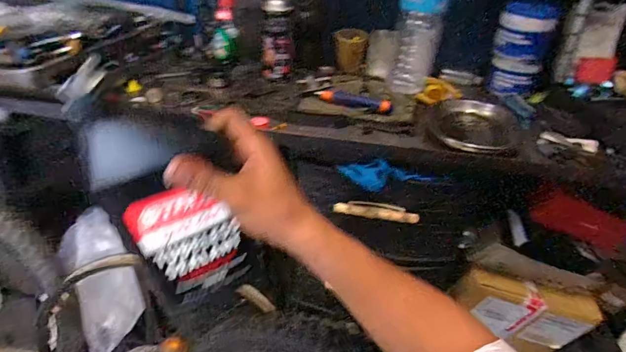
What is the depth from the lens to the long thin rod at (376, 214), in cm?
62.8
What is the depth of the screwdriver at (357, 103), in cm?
70.4
